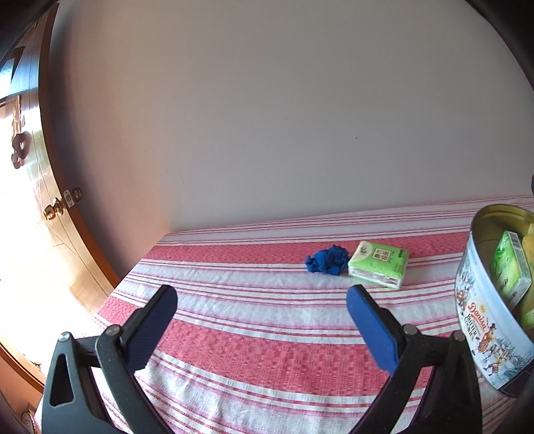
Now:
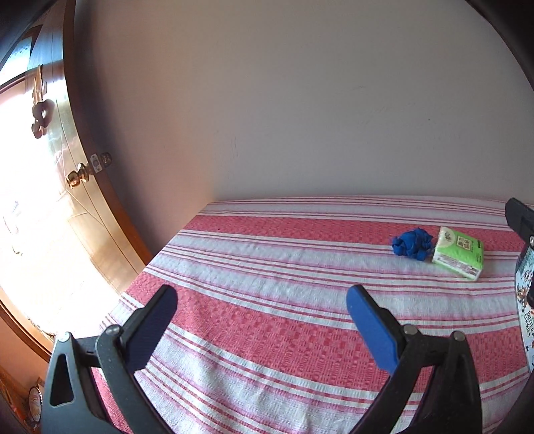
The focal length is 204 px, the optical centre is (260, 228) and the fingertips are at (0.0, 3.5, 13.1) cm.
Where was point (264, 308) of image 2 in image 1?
[195, 320]
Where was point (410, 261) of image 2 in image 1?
[324, 277]
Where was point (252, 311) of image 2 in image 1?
[186, 323]
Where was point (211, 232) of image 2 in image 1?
[164, 260]
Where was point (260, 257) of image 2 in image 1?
[197, 280]
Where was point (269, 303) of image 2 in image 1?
[198, 317]
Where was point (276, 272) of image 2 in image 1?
[207, 292]
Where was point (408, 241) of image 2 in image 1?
[320, 259]
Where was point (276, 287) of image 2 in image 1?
[205, 304]
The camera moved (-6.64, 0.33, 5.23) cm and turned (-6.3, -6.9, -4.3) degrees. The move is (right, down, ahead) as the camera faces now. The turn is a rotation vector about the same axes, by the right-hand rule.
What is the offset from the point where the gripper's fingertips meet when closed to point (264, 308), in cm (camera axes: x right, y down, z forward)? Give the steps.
Match in image 1: (195, 320)
Lens distortion: too large to triangulate
Depth ≈ 20.1 cm
Right of the camera ≈ 0.4 cm
Down from the camera ≈ 8.3 cm
From the fingertips = (right, down, depth) − fingertips = (0.4, 8.3, 20.1) − (0.0, 3.5, 13.1) = (0.4, 4.8, 7.0) cm
Between the fingers? no
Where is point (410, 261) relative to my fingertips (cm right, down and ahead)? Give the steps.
Match in image 1: (324, 277)
Lens distortion: too large to triangulate
Depth ≈ 18.9 cm
Right of the camera ≈ 17.5 cm
Down from the camera ≈ 3.9 cm
From the fingertips = (right, down, depth) − fingertips = (17.5, 3.9, 18.9) − (0.0, 3.5, 13.1) = (17.5, 0.4, 5.8) cm
Between the fingers? no
